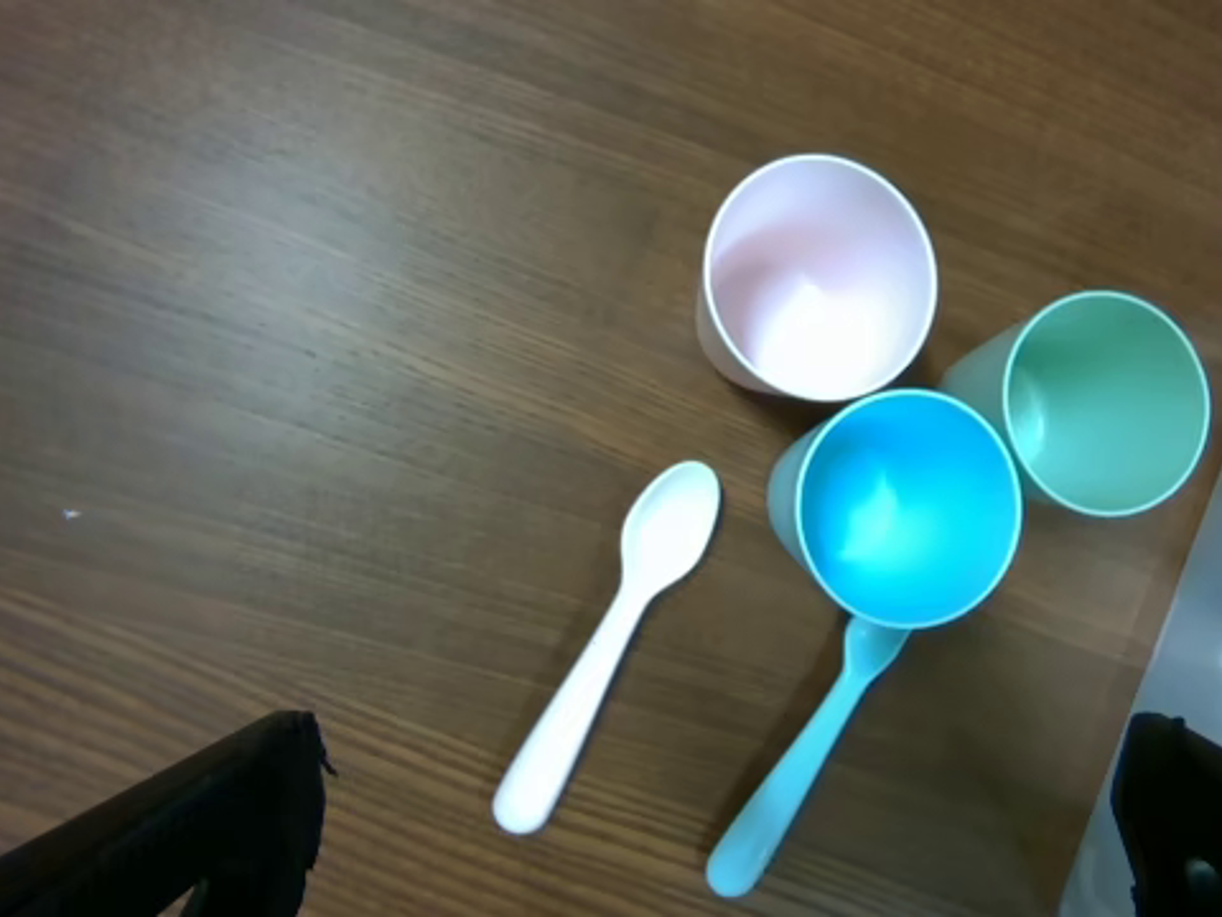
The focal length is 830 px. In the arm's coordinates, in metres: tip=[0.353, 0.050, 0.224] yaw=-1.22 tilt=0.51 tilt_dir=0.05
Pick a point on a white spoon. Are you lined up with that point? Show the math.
White spoon: pixel (668, 526)
Going straight down, the gripper lands at: (623, 564)
Offset right in the image: about 0.017 m
Offset up in the image: about 0.015 m
Image right, in the arm's axes = (cos(yaw), sin(yaw)) = (cos(-1.22), sin(-1.22)) = (0.344, -0.939)
Image up, in the arm's axes = (-sin(yaw), cos(yaw)) = (0.939, 0.344)
Move = offset right * image right + offset up * image up = 0.017 * (0.344, -0.939) + 0.015 * (0.939, 0.344) = (0.020, -0.011) m
Target = tip + move = (0.353, 0.050) + (0.020, -0.011) = (0.373, 0.039) m
Distance to move = sqrt(0.020^2 + (-0.011)^2) = 0.023 m
Lined up (within 0.02 m)? 0.023 >= 0.02, so no
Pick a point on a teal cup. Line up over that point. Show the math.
Teal cup: pixel (1088, 385)
Going straight down, the gripper lands at: (623, 564)
Offset right in the image: about 0.185 m
Offset up in the image: about 0.073 m
Image right, in the arm's axes = (cos(yaw), sin(yaw)) = (cos(-1.22), sin(-1.22)) = (0.344, -0.939)
Image up, in the arm's axes = (-sin(yaw), cos(yaw)) = (0.939, 0.344)
Move = offset right * image right + offset up * image up = 0.185 * (0.344, -0.939) + 0.073 * (0.939, 0.344) = (0.132, -0.149) m
Target = tip + move = (0.353, 0.050) + (0.132, -0.149) = (0.485, -0.099) m
Distance to move = sqrt(0.132^2 + (-0.149)^2) = 0.199 m
Lined up before moving (within 0.02 m)? 0.199 >= 0.02, so no
